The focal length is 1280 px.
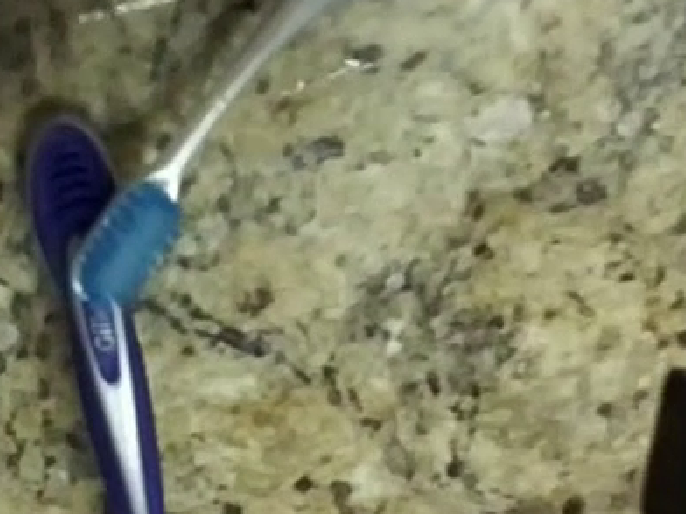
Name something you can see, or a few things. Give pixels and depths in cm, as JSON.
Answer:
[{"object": "shaving stick", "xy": [135, 462], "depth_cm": 23.9}]

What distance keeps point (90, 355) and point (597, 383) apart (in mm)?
109

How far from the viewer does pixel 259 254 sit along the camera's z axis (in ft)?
0.816

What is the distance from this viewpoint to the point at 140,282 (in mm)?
222

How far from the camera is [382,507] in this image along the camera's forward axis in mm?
284

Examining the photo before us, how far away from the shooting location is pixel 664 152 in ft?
0.852

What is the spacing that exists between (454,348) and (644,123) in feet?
0.184

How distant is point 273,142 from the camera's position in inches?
9.40

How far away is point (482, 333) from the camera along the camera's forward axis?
26.8 cm

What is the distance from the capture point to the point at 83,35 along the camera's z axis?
22.1 centimetres

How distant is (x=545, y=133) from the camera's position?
25.2cm

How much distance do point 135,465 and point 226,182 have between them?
56 millimetres

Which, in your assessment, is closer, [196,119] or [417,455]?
[196,119]

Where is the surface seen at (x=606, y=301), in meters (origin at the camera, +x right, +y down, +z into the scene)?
(0.051, 0.009, 0.273)

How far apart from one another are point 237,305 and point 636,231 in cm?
7.9

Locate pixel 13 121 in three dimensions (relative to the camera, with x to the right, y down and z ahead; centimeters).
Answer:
(-5.9, -2.5, 22.5)
